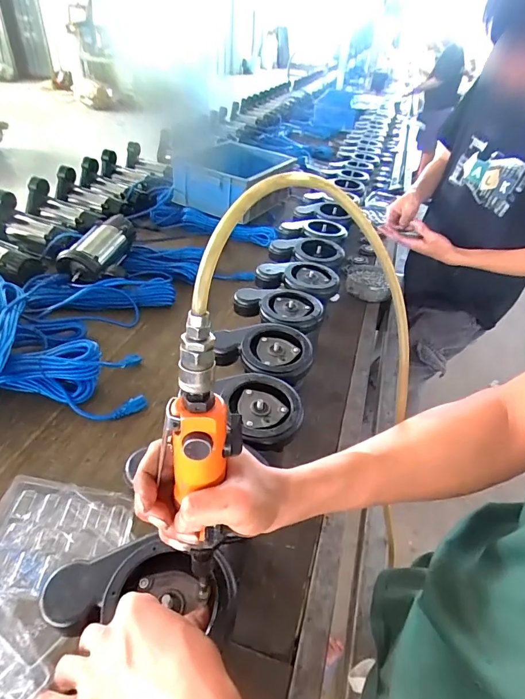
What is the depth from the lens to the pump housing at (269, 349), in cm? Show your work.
Edge pixels: (213, 334), (313, 359)
True size across the view ≈ 16.6 cm
Size in pixels = √((313 − 213)² + (359 − 334)²) = 103 px
Focal length ≈ 400 px
Distance = focal length × true size ÷ size in pixels = 400 × 16.6 ÷ 103 = 64.5 cm
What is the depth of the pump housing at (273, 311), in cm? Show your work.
Edge pixels: (235, 294), (323, 317)
True size across the view ≈ 16.9 cm
Size in pixels = √((323 − 235)² + (317 − 294)²) = 91 px
Distance = focal length × true size ÷ size in pixels = 400 × 16.9 ÷ 91 = 74.3 cm
